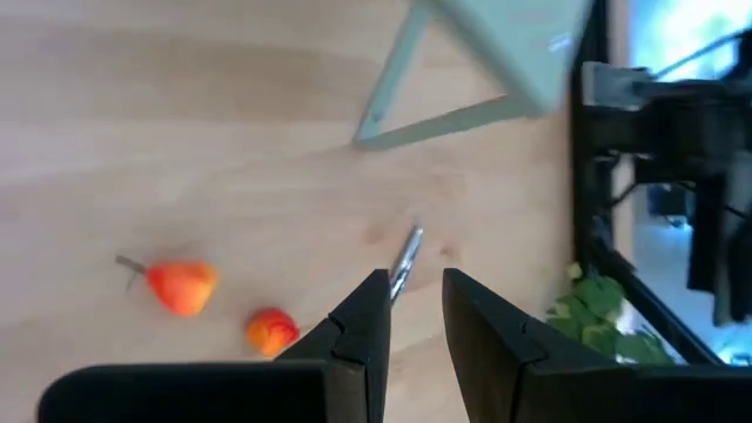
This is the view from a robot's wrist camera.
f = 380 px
Prompt: What's the left-right and up-down distance between where the gripper is pointing and the tiny orange-red fruit at (181,281)?
A) 11.3 cm right, 4.4 cm down
B) 11.3 cm left, 4.4 cm down
C) 11.3 cm left, 4.4 cm up
D) 11.3 cm right, 4.4 cm up
Response: B

Prompt: Tell me whether the jaws would still fall short of the tiny orange-red fruit at (181,281) once pushed 20 cm along their axis.
A) Yes
B) No
Response: B

